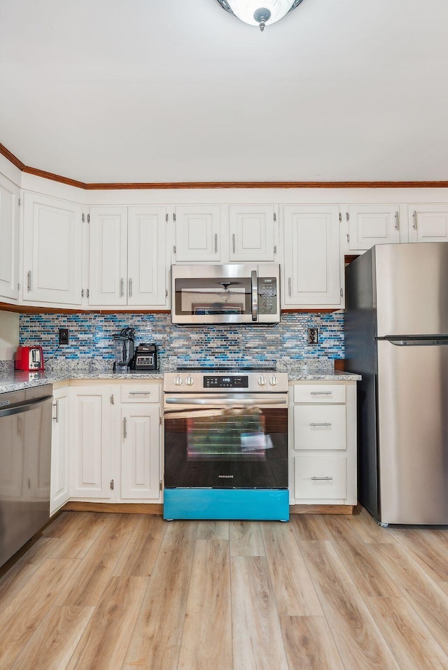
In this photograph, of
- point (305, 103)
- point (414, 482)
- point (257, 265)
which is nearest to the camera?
point (305, 103)

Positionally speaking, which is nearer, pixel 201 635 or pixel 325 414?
pixel 201 635

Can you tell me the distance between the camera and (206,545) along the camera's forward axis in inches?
88.6

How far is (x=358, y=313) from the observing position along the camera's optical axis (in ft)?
9.13

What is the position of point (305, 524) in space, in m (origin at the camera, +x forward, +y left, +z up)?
(2.51, -0.52, -1.21)

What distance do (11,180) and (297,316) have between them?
2284 millimetres

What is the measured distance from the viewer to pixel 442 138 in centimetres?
233

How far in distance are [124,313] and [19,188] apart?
1.15 metres

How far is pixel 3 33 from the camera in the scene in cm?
153

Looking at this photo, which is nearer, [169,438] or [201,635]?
[201,635]

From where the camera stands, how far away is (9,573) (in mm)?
1951

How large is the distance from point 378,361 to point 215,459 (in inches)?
48.1

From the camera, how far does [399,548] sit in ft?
7.23

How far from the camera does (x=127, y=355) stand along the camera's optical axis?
3068mm

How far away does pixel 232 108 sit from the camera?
204 centimetres

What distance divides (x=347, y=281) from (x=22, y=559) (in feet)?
9.02

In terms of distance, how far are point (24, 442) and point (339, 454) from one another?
193cm

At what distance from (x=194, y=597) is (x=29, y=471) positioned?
1078 millimetres

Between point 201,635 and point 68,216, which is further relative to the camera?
point 68,216

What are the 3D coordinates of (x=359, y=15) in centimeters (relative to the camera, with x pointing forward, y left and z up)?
(145, -50, 118)

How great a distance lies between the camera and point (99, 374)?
265 cm

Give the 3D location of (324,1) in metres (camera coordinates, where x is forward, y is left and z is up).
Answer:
(1.38, -0.35, 1.18)

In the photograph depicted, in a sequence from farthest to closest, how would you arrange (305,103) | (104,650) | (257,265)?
(257,265) → (305,103) → (104,650)
